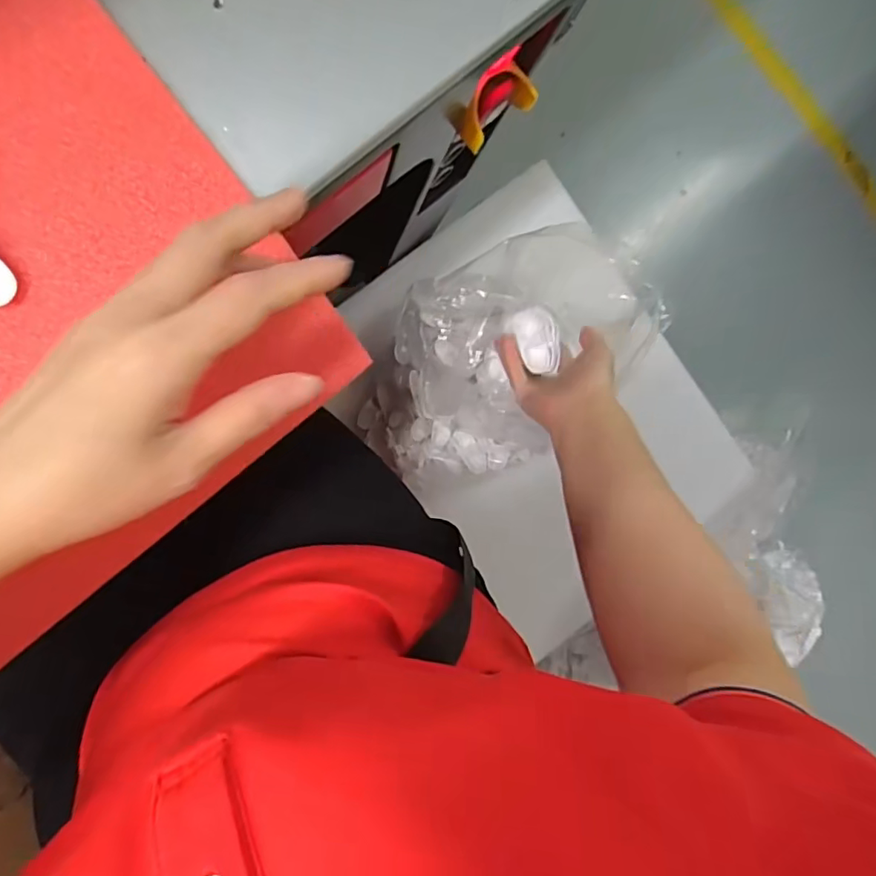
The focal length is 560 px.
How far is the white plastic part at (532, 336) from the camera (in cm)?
51.8
